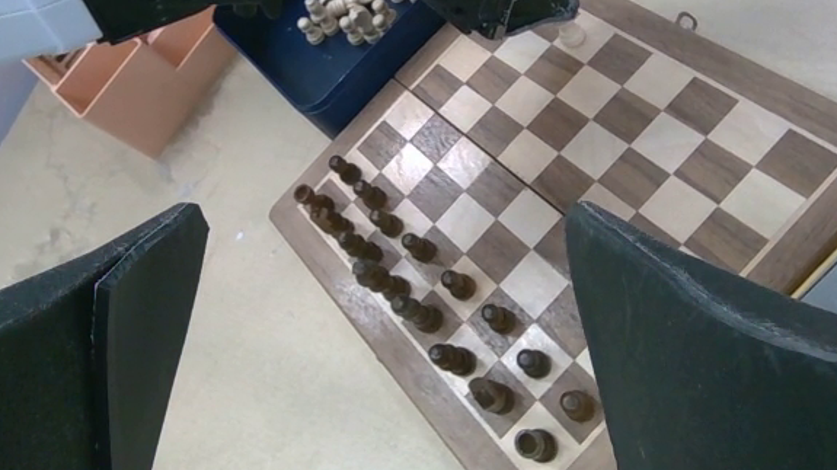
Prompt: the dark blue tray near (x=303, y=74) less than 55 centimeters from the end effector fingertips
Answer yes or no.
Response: yes

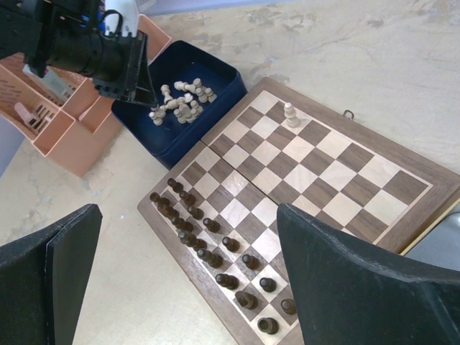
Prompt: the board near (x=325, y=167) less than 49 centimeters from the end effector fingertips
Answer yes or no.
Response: yes

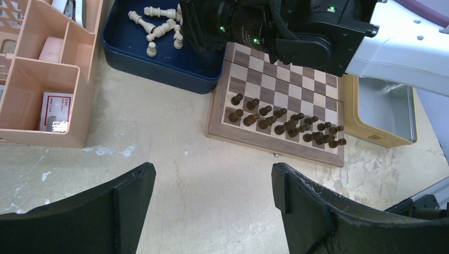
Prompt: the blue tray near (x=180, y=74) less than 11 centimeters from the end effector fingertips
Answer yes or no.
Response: no

